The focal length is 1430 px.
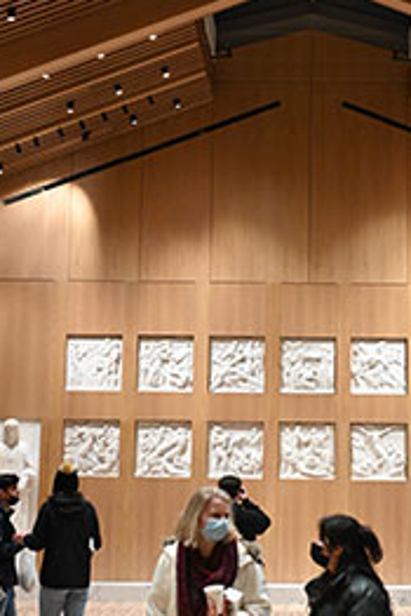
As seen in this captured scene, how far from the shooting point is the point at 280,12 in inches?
766

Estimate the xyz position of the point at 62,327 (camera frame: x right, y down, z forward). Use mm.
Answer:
(-1944, 264, 19697)

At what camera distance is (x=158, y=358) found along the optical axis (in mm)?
19614

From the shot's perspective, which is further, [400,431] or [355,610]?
[400,431]

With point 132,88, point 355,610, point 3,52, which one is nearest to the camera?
point 355,610

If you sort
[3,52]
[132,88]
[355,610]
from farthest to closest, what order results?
[132,88] > [3,52] > [355,610]

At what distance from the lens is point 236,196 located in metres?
19.8

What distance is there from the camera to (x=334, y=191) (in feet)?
64.5

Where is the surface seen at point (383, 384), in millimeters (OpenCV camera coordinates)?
(2419, 1035, 19338)

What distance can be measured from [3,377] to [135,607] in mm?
3697

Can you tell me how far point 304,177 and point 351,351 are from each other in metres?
2.50

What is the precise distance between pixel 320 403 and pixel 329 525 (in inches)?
541

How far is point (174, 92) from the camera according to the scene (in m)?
19.3

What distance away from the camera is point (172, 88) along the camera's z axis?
19106 mm

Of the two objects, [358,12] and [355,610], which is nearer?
[355,610]

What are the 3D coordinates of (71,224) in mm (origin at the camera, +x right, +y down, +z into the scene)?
(-1843, -1156, 19852)

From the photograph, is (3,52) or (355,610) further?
(3,52)

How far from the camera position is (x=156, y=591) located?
19.5ft

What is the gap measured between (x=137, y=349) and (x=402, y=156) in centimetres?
452

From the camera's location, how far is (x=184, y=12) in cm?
1551

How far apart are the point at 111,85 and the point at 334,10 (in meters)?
3.35

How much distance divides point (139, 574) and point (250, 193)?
531 centimetres

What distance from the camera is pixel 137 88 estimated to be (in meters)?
18.7
